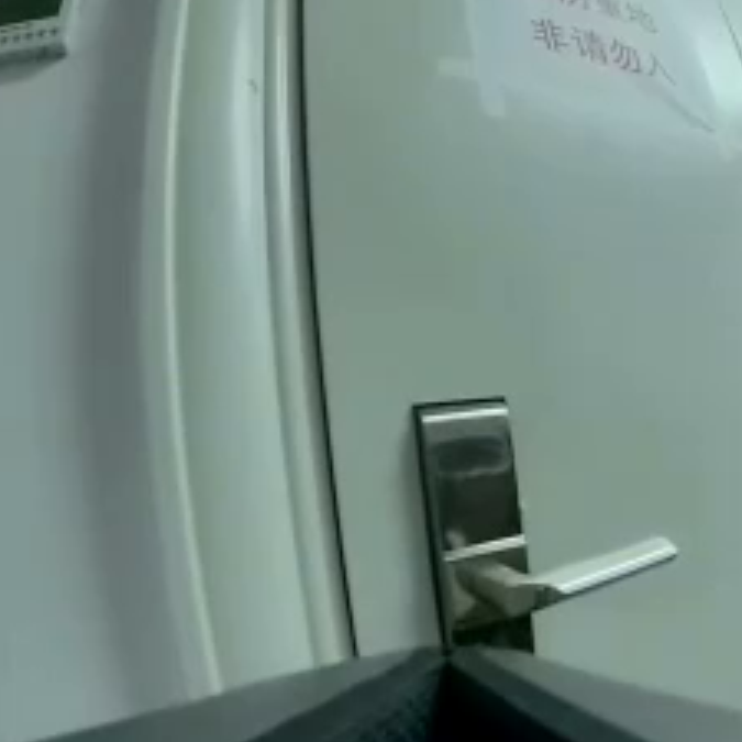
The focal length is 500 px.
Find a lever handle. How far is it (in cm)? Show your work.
Pixel: (512, 591)
Opposite edges: (468, 590), (652, 569)
Size in the image = sqrt((652 - 468)^2 + (590 - 569)^2) = 185 px
True size ≈ 11.9 cm
Distance from the camera = focal length * true size / size in the image = 500 * 11.9 / 185 = 32.2 cm
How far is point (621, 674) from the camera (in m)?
0.362
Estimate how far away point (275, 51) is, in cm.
30.8
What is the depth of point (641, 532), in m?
0.377
